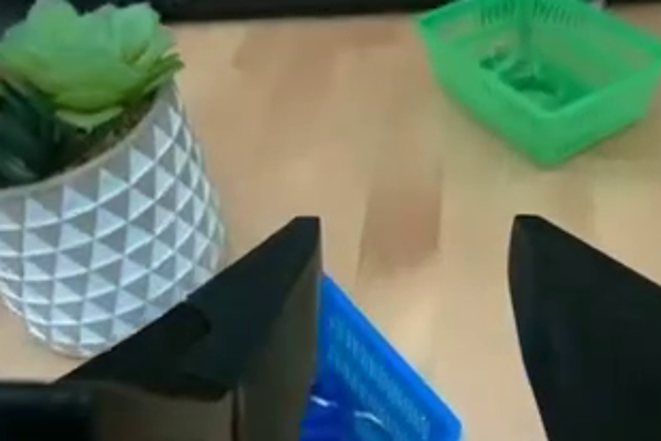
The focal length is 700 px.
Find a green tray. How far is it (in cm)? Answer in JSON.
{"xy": [576, 118], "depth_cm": 42.6}
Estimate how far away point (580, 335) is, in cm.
8.0
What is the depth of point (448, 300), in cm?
38.2
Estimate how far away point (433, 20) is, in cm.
51.9
